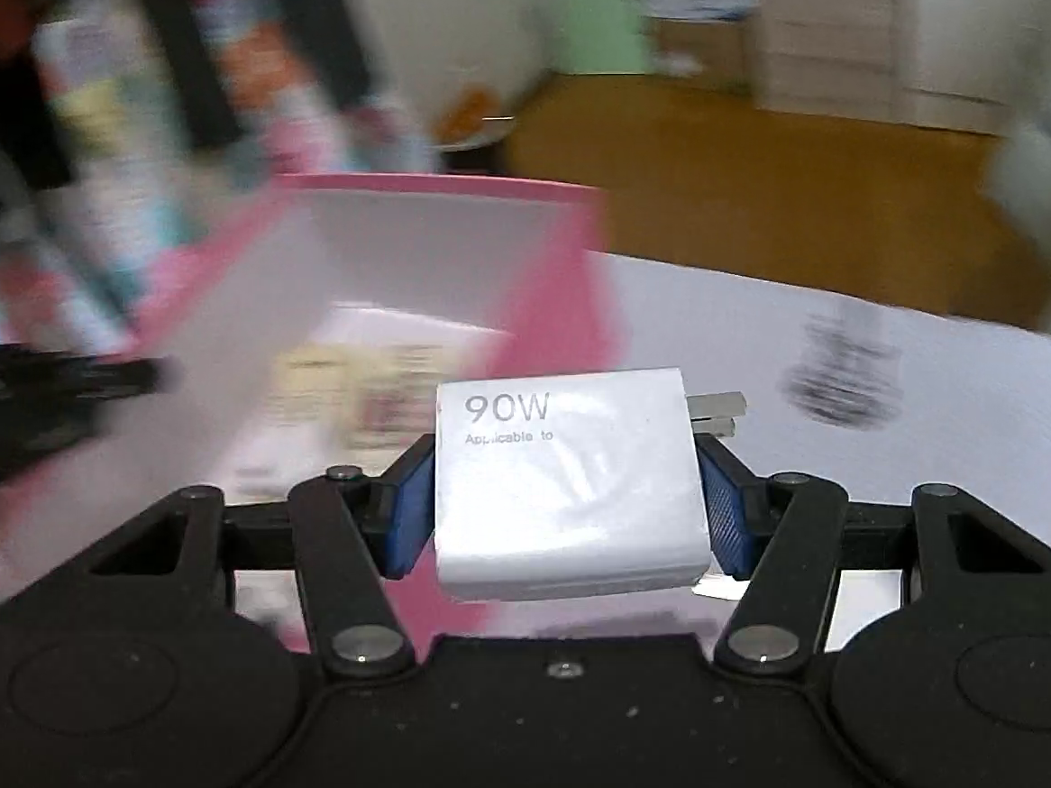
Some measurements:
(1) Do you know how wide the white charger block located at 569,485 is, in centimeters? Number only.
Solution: 5.2
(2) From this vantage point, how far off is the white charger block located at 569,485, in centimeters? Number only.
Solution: 12.6
